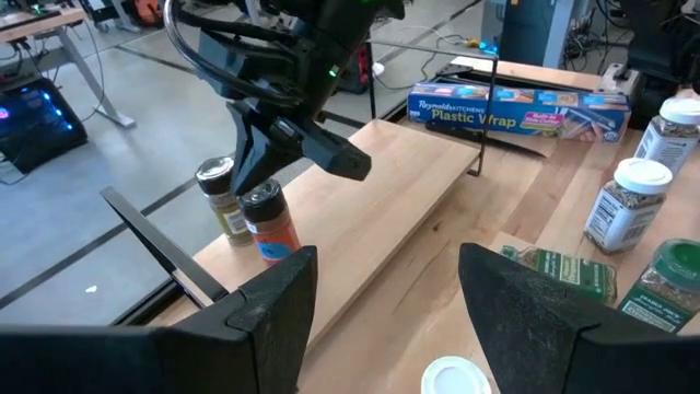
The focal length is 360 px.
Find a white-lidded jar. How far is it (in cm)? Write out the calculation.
Location: (630, 198)
Opposite edges: (599, 248), (654, 161)
Size in pixels = √((654 - 599)² + (248 - 161)²) = 103 px
Real size ≈ 11.0 cm
Depth = focal length · real size / size in pixels = 360 · 11.0 / 103 = 38.4 cm
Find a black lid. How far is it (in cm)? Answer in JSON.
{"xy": [214, 173], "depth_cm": 37.3}
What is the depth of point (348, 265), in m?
0.394
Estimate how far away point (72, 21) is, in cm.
206.9
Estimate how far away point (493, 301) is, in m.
0.084
